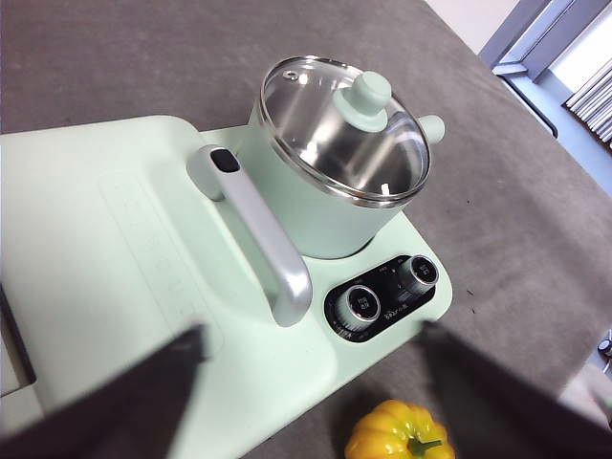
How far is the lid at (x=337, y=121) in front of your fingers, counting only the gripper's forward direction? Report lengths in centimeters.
Roughly 23.7 centimeters.

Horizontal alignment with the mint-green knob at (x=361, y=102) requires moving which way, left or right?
Looks like right.

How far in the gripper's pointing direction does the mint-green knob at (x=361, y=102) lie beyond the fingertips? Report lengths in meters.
About 0.236 meters along the axis.

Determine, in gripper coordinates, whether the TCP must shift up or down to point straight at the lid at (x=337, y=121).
For pointing at the lid at (x=337, y=121), the required vertical shift in the end effector's frame is up.

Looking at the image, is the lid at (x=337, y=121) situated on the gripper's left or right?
Hmm, right.

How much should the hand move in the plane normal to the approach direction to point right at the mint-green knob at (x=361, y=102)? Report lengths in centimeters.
You'd move 3.6 centimeters to the right and 4.6 centimeters up.

